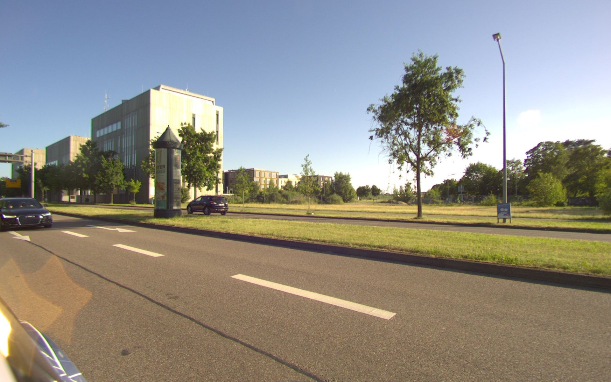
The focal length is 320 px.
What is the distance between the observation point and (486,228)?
59.3 ft

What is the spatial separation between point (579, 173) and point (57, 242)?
86.4m

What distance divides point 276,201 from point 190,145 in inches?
1358

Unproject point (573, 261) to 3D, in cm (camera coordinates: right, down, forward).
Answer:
(481, 122, 560)

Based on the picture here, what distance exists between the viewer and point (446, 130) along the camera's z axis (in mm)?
19580

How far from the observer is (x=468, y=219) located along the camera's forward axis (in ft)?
75.7

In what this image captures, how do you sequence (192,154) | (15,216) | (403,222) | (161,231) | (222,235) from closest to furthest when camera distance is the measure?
1. (222,235)
2. (161,231)
3. (15,216)
4. (403,222)
5. (192,154)

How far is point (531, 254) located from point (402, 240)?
2.83m

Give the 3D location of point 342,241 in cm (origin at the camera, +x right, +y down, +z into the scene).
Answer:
(115, 135, 864)

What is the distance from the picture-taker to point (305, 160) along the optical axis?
29083 millimetres

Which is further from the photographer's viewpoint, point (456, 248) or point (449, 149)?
point (449, 149)

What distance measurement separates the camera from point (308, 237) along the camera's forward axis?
30.6ft

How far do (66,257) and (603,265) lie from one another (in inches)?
448

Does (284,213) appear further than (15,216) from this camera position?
Yes

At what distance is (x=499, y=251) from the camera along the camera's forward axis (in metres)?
6.69

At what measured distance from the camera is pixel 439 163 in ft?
79.1

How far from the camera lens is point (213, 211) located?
26270 millimetres

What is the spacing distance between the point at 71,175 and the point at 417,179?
77.9 meters

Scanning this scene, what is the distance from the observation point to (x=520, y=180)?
261ft

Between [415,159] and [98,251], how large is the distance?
22.0 metres

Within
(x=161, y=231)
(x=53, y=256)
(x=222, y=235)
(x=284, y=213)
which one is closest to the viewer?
(x=53, y=256)

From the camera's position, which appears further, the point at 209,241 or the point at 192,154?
the point at 192,154

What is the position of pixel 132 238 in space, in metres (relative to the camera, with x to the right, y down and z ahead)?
(-6.17, 1.75, 11.61)
